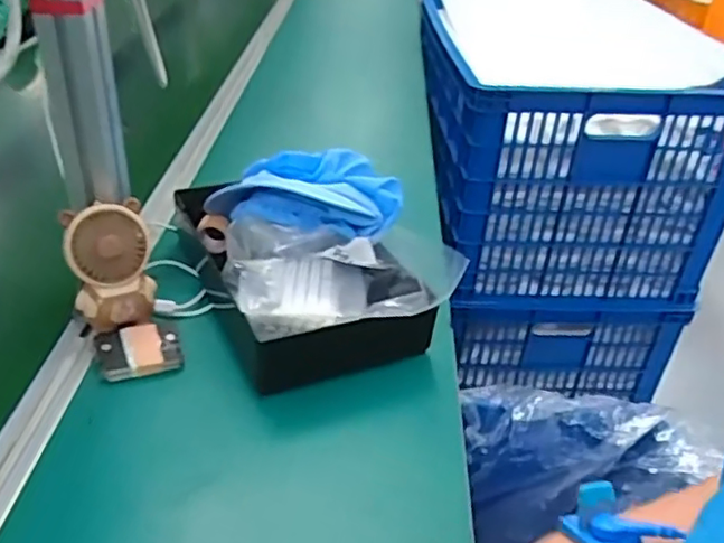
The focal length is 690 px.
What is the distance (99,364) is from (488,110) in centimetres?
69.2

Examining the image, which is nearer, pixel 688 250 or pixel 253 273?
pixel 253 273

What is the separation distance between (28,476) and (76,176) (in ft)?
0.80

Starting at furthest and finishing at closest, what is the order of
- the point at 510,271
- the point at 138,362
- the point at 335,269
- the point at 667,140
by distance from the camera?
the point at 510,271
the point at 667,140
the point at 335,269
the point at 138,362

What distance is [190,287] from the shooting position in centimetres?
63.9

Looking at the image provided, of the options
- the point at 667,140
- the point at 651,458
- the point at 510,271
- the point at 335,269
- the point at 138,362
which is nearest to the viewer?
the point at 138,362

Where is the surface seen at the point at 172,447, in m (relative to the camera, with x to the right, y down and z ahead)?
(-0.138, 0.128, 0.493)

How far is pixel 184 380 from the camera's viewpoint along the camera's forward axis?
0.54 m

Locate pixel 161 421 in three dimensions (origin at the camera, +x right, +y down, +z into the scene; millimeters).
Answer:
(-151, 113, 510)

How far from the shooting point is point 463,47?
219.5 cm

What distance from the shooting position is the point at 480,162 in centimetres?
107.4

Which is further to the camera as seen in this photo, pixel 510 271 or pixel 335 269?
pixel 510 271

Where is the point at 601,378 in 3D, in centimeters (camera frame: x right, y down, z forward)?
(44.6, 20.1, 132.2)

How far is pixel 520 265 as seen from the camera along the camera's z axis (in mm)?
1197

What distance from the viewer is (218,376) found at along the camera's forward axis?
54.7 cm

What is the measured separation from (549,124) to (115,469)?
0.81 metres

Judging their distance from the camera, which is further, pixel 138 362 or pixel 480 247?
pixel 480 247

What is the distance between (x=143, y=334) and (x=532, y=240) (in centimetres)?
76.6

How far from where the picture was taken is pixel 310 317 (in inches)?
22.56

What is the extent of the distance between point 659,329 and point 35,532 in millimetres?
1103

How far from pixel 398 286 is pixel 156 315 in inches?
8.45

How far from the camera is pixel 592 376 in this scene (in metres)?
1.32

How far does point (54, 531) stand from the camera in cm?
43.1
